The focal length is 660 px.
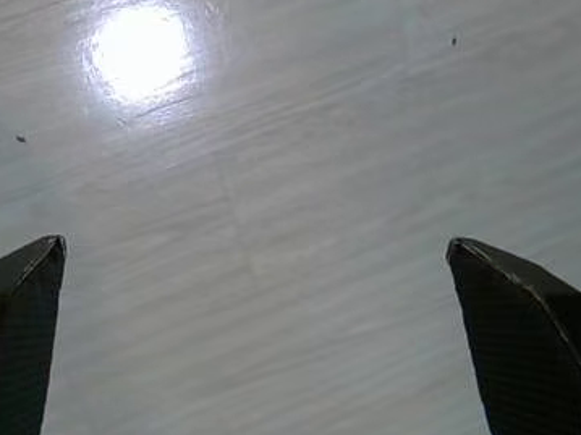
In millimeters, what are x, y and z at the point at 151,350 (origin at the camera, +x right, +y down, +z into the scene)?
(-142, 134, 667)

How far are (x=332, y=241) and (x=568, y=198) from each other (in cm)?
28.6

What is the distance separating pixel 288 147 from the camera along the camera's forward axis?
0.64 metres

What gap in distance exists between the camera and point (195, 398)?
2.320ft

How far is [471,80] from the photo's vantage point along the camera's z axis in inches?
26.44

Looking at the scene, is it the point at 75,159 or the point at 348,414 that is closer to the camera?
the point at 75,159

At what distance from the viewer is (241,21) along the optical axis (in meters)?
0.57

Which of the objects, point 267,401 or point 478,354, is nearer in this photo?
point 478,354

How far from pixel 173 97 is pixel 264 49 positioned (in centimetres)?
9.3

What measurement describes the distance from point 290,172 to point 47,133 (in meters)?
0.23

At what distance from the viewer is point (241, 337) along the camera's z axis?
69.2cm

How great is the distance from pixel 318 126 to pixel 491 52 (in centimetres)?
19.0

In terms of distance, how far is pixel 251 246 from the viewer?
654 mm

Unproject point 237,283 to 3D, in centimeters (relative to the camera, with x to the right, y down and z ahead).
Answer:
(-5.5, 6.5, 66.6)

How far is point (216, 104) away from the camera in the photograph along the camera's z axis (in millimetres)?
596

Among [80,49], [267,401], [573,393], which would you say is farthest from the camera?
[267,401]

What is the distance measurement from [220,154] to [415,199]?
0.21m

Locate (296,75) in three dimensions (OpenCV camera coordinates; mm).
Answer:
(5, -132, 607)

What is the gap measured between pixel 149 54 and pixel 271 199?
0.603ft

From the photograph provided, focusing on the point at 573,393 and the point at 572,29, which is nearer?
the point at 573,393

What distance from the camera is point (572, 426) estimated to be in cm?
8.3

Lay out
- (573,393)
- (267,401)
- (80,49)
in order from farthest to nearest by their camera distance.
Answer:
(267,401) → (80,49) → (573,393)

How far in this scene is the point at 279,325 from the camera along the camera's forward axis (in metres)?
0.70
